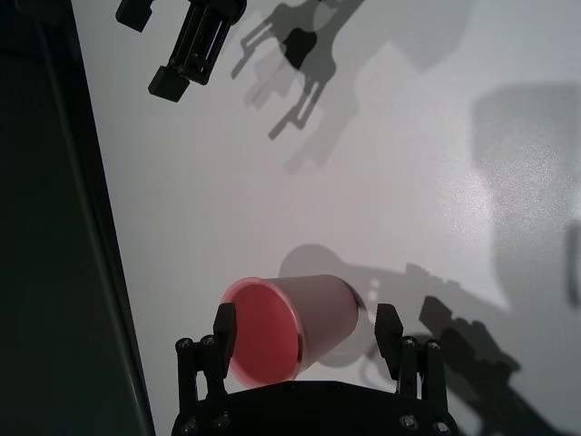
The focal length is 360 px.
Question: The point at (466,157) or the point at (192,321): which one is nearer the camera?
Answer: point at (466,157)

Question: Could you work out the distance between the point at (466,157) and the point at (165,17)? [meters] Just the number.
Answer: 0.377

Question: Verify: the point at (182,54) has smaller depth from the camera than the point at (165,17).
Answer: Yes

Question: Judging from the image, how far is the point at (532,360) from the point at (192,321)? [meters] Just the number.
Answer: 0.297

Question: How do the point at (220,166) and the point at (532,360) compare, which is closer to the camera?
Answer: point at (532,360)

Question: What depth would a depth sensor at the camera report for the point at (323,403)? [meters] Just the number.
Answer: 0.105

